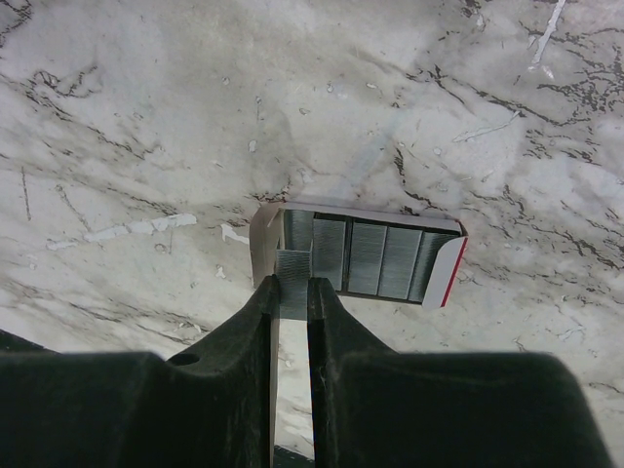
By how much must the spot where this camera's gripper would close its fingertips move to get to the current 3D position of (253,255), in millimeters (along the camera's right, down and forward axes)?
(-17, -10, 3)

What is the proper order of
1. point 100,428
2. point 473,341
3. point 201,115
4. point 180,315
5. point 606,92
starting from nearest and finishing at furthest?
point 100,428 → point 606,92 → point 201,115 → point 473,341 → point 180,315

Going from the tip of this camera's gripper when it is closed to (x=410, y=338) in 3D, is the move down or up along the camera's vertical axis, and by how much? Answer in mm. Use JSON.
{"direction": "down", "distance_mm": 33}

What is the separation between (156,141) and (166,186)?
20mm

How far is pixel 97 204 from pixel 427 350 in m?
0.17

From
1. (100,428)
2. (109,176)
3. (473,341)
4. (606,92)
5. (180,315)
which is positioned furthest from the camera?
(180,315)

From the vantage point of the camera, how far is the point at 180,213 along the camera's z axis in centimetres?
16.4

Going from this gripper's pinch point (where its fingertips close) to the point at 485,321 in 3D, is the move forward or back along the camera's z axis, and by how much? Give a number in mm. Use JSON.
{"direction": "forward", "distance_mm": 23}

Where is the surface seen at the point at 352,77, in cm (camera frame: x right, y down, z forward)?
(1.2, -4.9, 11.8)

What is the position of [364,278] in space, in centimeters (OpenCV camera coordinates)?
(2.0, 1.7, 15.6)

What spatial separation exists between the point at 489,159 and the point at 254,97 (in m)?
0.08

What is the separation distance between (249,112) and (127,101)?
45 millimetres

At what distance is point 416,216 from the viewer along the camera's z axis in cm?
14.5

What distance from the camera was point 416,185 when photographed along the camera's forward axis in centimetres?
13.7

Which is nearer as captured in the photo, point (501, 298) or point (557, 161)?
point (557, 161)

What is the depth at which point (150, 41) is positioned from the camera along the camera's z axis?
0.12 m

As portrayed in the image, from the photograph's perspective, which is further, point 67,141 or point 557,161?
point 67,141

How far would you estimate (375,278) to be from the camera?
0.16 m

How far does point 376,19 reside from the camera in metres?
0.11

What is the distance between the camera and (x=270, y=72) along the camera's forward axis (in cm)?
12.2

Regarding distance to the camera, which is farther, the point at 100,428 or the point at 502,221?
the point at 502,221

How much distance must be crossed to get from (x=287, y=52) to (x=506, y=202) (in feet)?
0.30

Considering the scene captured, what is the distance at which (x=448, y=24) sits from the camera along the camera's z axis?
0.347 feet

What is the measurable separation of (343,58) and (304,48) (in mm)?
12

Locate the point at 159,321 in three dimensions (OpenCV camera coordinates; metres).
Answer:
(-0.087, 0.048, 0.217)

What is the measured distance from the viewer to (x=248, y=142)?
13.9 centimetres

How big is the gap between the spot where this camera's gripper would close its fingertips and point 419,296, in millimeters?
51
